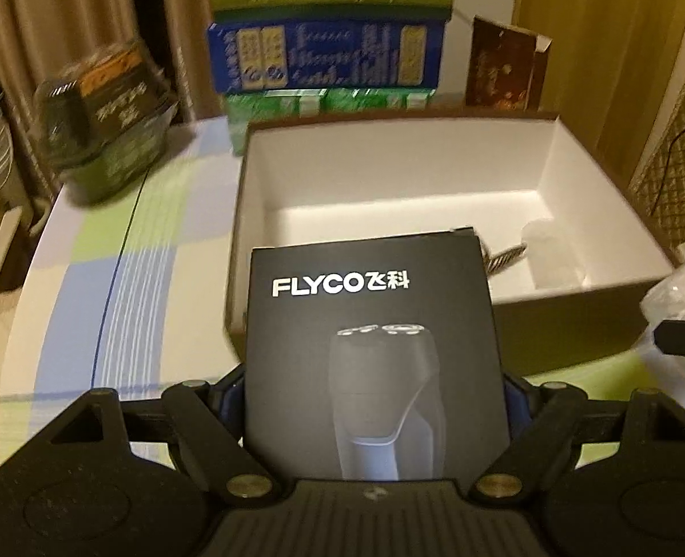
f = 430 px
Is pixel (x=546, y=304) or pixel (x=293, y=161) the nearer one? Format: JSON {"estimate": "pixel (x=546, y=304)"}
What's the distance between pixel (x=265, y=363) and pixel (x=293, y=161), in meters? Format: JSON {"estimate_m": 0.350}
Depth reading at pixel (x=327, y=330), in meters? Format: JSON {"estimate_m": 0.126}
